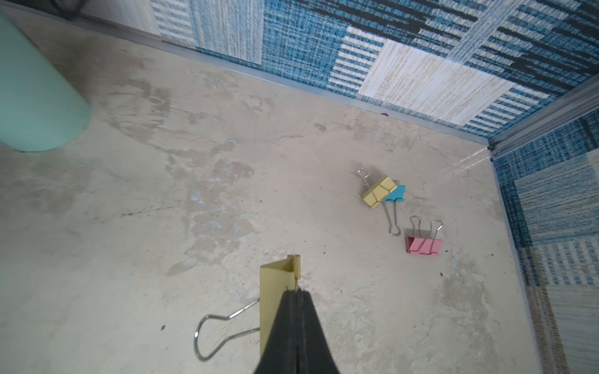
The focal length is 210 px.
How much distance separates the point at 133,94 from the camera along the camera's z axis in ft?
1.138

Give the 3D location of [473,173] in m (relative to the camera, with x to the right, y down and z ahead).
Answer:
(0.360, -0.023, 0.426)

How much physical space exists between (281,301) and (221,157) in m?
0.287

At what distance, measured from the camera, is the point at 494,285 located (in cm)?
34.6

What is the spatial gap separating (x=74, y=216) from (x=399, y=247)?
0.459 meters

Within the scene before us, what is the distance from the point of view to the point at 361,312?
0.292m

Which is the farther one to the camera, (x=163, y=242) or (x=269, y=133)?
(x=269, y=133)

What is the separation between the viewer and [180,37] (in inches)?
16.20

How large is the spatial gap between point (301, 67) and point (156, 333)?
460mm

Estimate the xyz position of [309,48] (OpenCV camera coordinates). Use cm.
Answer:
(2.4, -23.8, 39.4)

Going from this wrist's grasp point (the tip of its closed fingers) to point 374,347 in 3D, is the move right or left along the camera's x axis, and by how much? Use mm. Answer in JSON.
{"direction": "right", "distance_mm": 104}

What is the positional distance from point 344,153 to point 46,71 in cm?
41.9

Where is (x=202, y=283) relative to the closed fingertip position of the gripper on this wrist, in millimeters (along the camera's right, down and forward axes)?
(-120, 67, 174)

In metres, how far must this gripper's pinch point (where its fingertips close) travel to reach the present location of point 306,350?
0.033

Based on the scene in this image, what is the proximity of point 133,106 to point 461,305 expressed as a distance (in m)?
0.593

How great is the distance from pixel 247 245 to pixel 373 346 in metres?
0.210

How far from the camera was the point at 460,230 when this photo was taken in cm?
37.2

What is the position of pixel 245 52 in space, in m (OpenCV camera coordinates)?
(-0.102, -0.247, 0.421)

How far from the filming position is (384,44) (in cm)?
36.5

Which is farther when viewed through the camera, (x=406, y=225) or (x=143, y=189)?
(x=406, y=225)

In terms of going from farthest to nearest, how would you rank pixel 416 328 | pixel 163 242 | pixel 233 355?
pixel 416 328
pixel 163 242
pixel 233 355

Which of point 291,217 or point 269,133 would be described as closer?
point 291,217

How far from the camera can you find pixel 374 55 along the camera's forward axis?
384 mm

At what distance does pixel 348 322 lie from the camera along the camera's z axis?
0.285m

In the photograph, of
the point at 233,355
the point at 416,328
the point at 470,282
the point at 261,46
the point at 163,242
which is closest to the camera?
the point at 233,355

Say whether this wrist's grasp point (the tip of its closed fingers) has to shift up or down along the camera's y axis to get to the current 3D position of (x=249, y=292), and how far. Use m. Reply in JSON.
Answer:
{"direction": "down", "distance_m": 0.081}

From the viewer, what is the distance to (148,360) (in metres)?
0.233
